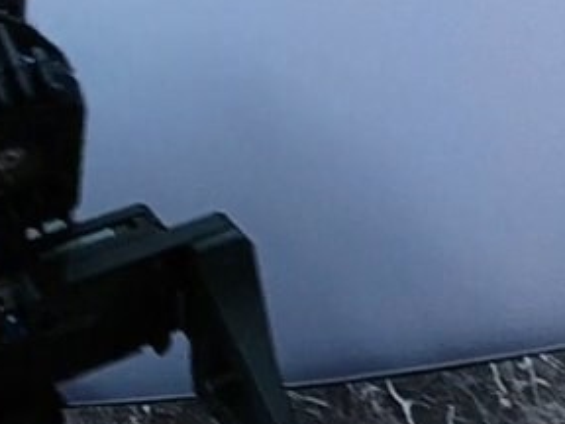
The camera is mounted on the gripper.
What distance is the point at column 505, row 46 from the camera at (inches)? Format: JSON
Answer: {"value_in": 22.8}
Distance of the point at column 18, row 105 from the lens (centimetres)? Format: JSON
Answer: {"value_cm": 12.5}
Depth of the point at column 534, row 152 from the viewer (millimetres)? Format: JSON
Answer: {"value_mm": 636}
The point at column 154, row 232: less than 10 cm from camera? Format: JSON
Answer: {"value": false}
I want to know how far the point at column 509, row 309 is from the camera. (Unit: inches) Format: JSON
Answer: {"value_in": 28.4}
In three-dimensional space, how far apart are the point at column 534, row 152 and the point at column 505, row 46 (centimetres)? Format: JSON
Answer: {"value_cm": 11.6}
